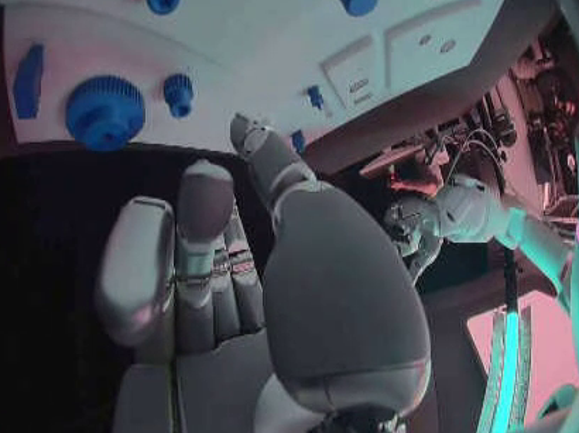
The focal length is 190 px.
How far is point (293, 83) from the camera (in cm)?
17.2
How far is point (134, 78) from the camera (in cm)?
9.8
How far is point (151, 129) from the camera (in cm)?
15.5
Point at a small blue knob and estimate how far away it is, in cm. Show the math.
Pixel: (177, 95)
Edge pixels: (178, 74), (178, 117)
Apparent size = 117 − 74 = 43 px
Real size ≈ 2.7 cm
Distance = focal length × real size ÷ apparent size = 190 × 2.7 ÷ 43 = 11.9 cm
